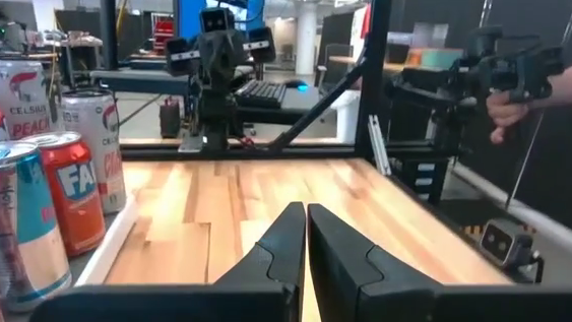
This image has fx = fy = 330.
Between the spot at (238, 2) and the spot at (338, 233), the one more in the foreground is the spot at (338, 233).
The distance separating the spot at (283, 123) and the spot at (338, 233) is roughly 1.00 meters.
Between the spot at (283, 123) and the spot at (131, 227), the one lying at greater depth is the spot at (283, 123).
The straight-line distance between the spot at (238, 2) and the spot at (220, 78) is 0.61 meters.
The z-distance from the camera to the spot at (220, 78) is 0.65 meters.
